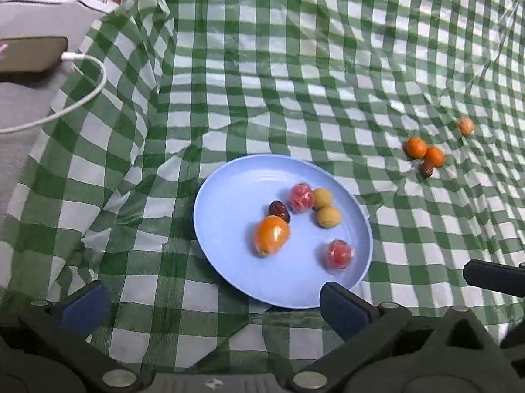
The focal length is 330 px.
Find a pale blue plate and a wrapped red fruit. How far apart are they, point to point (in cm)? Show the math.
Pale blue plate: pixel (226, 215), depth ~ 35.1 cm
Wrapped red fruit: pixel (301, 197), depth ~ 35.4 cm
Gap in the image plane ~ 8.7 cm
Depth gap = 35.4 - 35.1 = 0.3 cm
Total distance = sqrt(gap in the image plane**2 + depth gap**2) = sqrt(8.7**2 + 0.3**2) = 8.7 cm
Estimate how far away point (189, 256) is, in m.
0.318
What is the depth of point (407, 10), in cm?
52.7
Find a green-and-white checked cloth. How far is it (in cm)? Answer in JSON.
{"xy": [313, 45], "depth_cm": 56.6}
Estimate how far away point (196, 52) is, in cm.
57.2
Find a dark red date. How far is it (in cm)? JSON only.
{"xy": [279, 210], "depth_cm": 35.1}
